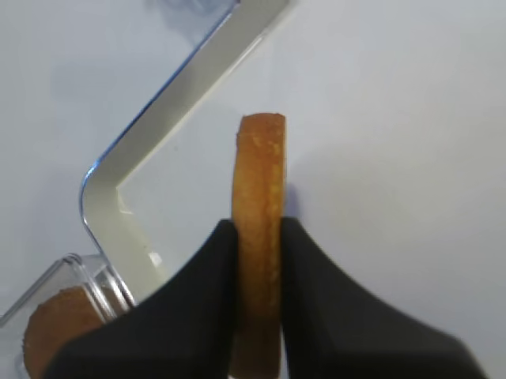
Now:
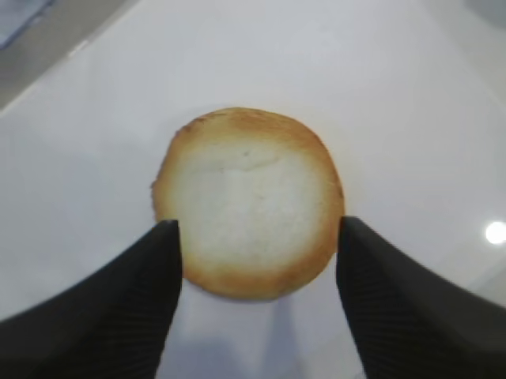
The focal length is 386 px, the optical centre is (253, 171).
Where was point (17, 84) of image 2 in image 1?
[211, 78]
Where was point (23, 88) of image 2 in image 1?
[215, 82]
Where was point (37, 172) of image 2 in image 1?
[225, 152]
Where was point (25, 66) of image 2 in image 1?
[218, 62]
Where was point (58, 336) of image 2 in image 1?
on the gripper
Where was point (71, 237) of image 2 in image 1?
hidden
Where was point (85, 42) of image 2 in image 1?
[265, 35]
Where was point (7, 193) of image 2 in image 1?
[202, 170]
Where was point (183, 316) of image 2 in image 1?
hidden
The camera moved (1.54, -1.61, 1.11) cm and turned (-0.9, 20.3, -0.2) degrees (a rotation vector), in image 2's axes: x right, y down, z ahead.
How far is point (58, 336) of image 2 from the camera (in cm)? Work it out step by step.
Same point in image 1: it moves with the camera, so can't triangulate
Depth by eye ≈ 5.8 cm
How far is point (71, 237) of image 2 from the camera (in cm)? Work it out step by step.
Same point in image 1: hidden, so can't triangulate
Depth by eye ≈ 21.0 cm
